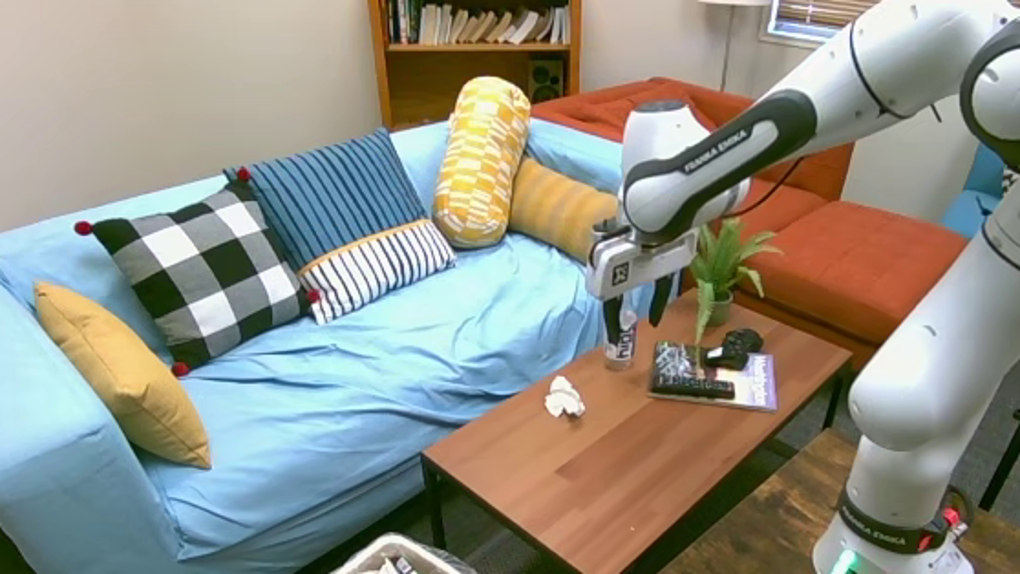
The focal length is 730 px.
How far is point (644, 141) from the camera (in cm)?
92.2
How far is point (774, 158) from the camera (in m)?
0.748
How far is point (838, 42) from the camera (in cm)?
70.8
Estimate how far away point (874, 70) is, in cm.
67.5
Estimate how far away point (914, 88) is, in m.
0.673
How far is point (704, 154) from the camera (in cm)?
78.7
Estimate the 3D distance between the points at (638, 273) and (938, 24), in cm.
49.3
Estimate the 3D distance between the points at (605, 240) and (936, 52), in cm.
44.9
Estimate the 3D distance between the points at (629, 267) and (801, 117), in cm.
35.3
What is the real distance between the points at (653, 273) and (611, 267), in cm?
9.5
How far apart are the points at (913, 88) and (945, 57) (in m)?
0.037
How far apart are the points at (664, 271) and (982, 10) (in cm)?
53.2
